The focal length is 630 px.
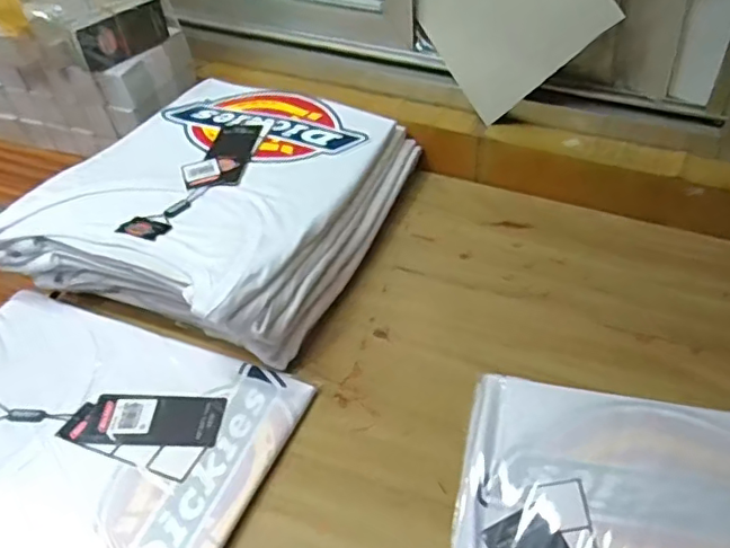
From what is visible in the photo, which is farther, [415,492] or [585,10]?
[585,10]

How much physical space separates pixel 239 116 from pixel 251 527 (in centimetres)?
46.5

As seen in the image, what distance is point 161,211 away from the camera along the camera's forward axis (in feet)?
2.069

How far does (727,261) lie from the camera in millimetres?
630

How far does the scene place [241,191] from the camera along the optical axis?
0.657 meters

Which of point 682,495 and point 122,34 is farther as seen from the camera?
point 122,34

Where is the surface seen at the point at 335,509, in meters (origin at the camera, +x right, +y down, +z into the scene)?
(-0.022, 0.186, 0.498)

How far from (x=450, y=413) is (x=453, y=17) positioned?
45.0cm

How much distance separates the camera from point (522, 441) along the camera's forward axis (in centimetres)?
45.4

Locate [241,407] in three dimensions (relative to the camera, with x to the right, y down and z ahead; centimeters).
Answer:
(-10.4, 11.6, 55.8)

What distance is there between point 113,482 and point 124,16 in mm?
506

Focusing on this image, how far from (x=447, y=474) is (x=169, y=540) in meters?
0.214

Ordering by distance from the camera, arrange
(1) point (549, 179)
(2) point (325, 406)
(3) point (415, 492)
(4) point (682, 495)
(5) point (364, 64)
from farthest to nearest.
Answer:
(5) point (364, 64) → (1) point (549, 179) → (2) point (325, 406) → (3) point (415, 492) → (4) point (682, 495)

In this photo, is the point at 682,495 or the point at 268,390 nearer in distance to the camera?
the point at 682,495

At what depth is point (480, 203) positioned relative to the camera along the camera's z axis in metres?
0.736

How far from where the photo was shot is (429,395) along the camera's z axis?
55.7 cm

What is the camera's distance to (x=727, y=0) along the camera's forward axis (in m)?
0.568

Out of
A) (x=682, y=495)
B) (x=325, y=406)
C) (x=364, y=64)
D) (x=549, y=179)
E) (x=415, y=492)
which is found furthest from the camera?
(x=364, y=64)

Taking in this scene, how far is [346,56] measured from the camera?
0.826 metres

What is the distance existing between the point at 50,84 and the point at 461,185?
501 mm

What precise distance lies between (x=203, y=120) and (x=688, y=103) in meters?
0.548

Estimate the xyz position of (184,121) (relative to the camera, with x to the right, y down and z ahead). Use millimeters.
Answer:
(-204, -176, 761)

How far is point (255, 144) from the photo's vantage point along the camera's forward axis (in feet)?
2.334
